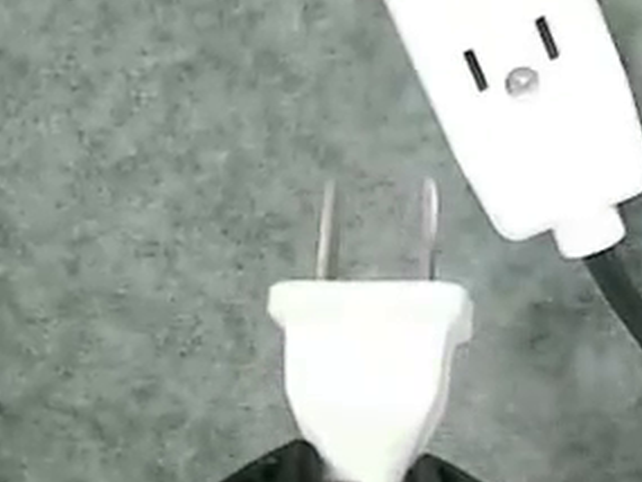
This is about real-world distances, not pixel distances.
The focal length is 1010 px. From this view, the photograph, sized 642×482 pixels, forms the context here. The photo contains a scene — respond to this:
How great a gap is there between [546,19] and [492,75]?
0.012 m

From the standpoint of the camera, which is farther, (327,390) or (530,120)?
(530,120)

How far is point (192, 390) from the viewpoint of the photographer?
219mm

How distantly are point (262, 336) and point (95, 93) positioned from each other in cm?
5.7

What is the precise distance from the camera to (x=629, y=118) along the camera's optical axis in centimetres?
16.0

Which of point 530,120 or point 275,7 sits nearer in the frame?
point 530,120

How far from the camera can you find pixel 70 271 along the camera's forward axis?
212mm

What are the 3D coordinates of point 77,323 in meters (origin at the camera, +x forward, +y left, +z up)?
(0.217, 0.050, -0.017)

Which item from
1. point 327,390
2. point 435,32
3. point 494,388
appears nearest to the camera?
point 327,390

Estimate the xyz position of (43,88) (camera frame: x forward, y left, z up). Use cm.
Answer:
(19.8, 5.0, 2.8)

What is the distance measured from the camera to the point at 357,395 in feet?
0.391

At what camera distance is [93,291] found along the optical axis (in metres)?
0.213

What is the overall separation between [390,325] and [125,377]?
0.114 m

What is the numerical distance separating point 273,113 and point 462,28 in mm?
46

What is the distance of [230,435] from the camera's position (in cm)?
22.2

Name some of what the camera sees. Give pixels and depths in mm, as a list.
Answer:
- white outlet socket [516, 61]: 159 mm
- white two-prong plug [372, 363]: 120 mm

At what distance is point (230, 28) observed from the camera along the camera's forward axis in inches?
7.34

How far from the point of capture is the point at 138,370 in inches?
8.63
